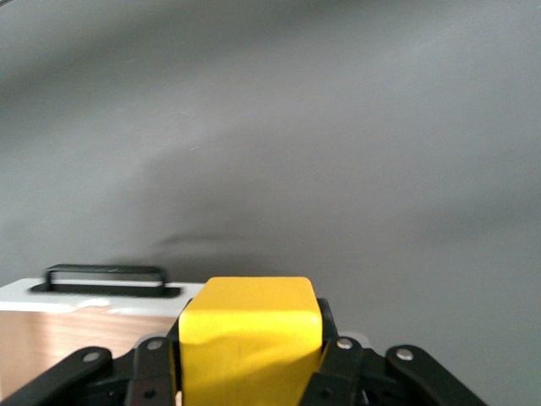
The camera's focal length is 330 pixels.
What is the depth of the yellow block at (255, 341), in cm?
11.2
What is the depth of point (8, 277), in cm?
58.2
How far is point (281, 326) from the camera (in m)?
0.111
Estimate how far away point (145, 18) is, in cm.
47.4
